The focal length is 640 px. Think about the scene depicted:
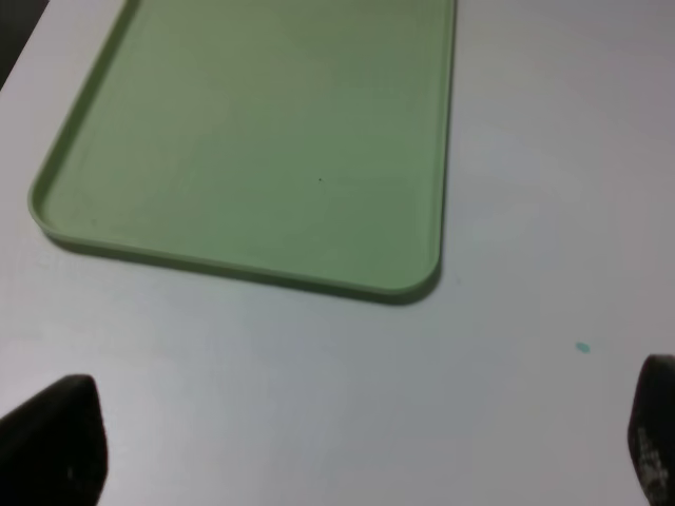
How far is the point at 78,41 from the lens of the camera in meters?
0.503

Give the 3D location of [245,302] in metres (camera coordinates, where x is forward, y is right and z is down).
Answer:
(0.394, -0.060, 0.027)

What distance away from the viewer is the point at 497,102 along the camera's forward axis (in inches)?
20.21

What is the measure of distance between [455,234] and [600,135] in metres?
0.161

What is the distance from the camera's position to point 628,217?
0.460 m

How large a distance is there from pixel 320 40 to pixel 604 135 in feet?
0.785

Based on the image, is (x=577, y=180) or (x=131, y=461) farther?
(x=577, y=180)

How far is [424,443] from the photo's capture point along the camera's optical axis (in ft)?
1.171

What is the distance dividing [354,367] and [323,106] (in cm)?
21.2

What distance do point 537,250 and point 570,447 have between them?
0.438ft

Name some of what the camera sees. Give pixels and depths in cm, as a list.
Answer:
- tray [254, 138]: 46.3 cm

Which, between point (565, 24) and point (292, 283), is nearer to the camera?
point (292, 283)

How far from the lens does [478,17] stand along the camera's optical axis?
569 mm

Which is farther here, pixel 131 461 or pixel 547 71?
pixel 547 71

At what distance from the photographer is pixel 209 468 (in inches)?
13.33

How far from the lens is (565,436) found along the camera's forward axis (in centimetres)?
36.7

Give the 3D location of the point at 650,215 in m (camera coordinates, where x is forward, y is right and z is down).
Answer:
(0.463, 0.220, -0.030)

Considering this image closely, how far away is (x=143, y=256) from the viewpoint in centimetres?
40.1
